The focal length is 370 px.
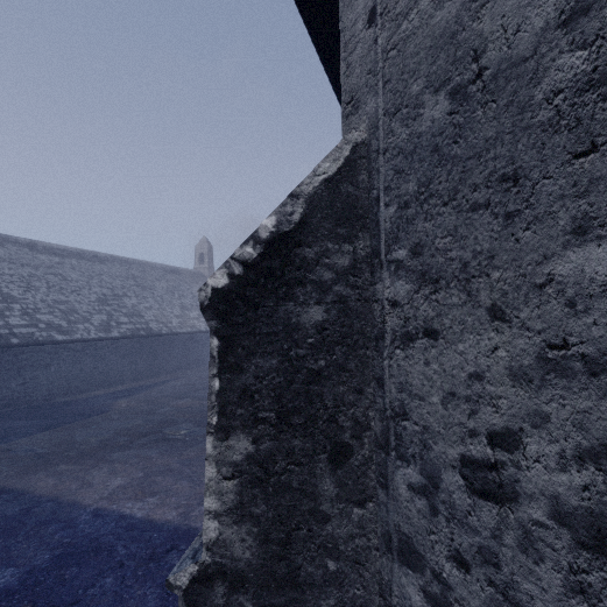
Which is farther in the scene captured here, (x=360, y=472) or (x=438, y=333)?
(x=360, y=472)

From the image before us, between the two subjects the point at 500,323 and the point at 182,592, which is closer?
the point at 500,323

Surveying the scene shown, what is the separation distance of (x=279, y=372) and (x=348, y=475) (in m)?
0.77

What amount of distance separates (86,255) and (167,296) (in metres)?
6.57

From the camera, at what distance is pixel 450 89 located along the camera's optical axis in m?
1.91

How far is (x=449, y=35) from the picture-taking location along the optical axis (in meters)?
1.91

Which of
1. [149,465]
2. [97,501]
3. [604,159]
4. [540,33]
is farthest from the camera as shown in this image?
[149,465]

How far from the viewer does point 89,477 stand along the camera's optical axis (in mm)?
9024

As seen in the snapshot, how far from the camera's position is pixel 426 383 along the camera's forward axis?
6.66 feet

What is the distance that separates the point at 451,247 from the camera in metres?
1.90

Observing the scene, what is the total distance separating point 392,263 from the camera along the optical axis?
2251mm

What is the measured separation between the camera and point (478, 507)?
178 cm

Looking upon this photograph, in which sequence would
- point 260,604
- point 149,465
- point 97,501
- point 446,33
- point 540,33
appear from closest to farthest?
point 540,33
point 446,33
point 260,604
point 97,501
point 149,465

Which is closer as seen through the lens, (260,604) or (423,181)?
(423,181)

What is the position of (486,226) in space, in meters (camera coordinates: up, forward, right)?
(0.35, 1.74, 0.83)

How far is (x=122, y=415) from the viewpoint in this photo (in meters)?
14.8

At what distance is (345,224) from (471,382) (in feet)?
3.93

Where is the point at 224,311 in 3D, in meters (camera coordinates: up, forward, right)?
(-0.05, 2.39, -0.52)

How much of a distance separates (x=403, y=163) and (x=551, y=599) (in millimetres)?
2095

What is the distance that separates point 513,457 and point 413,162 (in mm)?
1541

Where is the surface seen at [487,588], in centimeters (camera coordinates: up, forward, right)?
(-128, 174, 82)

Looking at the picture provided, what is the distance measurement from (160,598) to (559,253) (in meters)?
6.40

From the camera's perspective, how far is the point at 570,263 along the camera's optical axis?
4.79ft
